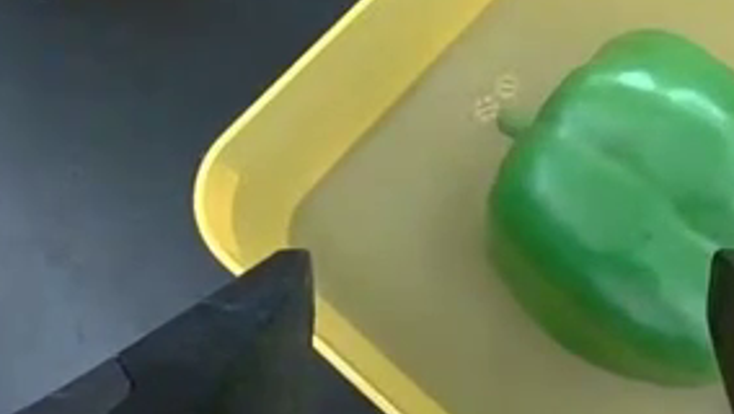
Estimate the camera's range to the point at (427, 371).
238 mm
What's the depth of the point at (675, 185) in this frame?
177 mm
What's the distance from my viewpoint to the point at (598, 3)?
257 mm
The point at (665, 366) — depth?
188 mm
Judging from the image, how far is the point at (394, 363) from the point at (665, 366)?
79 mm
